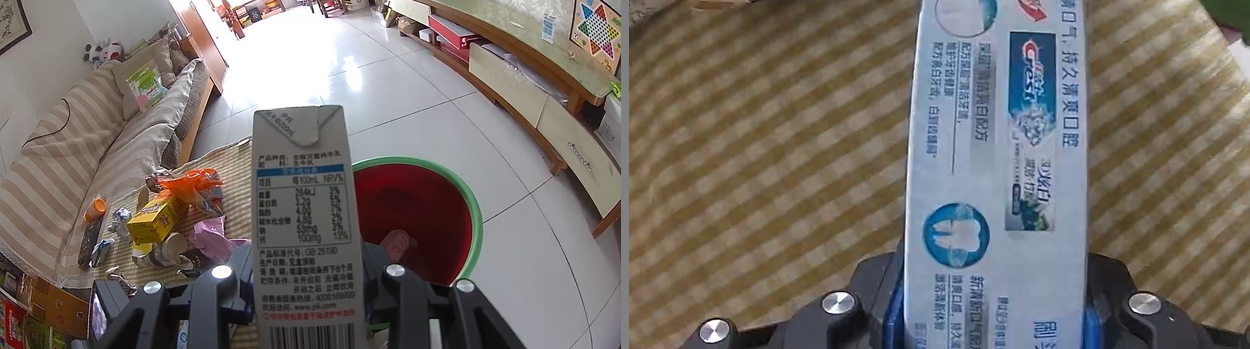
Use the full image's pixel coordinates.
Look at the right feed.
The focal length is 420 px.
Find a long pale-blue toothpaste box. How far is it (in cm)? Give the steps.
Position in the image: (995, 140)
Edge pixels: (907, 175), (1087, 175)
Size in pixels = 1087 − 907 = 180 px
Physical size ≈ 3.8 cm
Distance = focal length × physical size / size in pixels = 420 × 3.8 / 180 = 8.9 cm
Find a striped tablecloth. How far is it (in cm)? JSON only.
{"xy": [733, 140], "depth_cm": 12.3}
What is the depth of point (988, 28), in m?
0.093
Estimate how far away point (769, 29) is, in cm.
13.2
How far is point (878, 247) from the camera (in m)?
0.123
